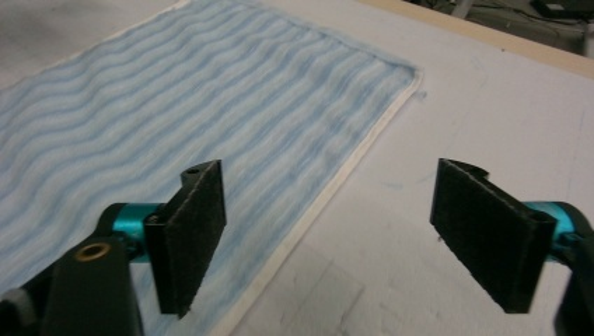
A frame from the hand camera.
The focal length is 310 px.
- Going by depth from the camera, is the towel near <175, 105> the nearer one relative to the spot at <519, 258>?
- Nope.
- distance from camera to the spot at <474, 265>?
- Approx. 84 millimetres.
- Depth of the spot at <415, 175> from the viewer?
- Approx. 192 millimetres.
